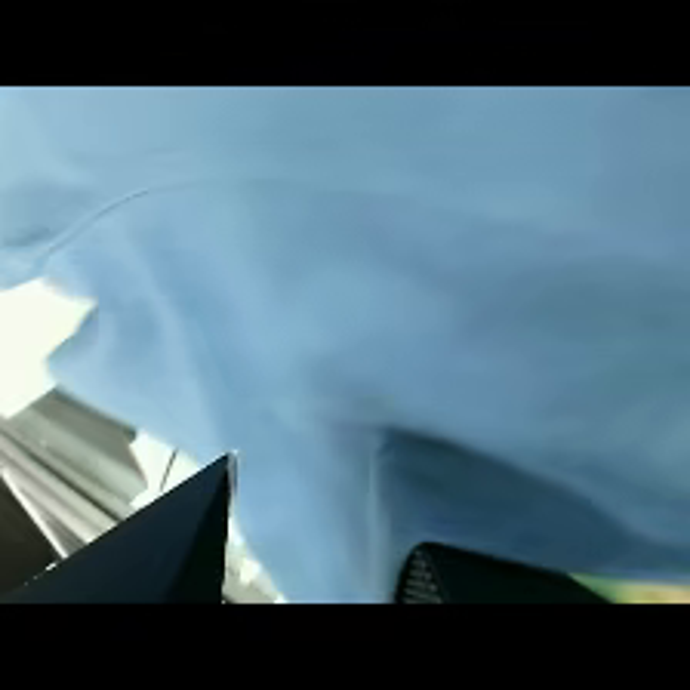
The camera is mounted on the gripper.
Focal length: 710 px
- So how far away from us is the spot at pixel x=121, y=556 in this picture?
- 133 millimetres
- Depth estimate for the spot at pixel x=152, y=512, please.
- 154 millimetres
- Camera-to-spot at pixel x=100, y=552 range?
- 134 millimetres
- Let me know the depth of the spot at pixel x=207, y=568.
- 167 millimetres
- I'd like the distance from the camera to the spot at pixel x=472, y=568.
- 133 millimetres
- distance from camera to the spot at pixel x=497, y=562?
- 134 millimetres
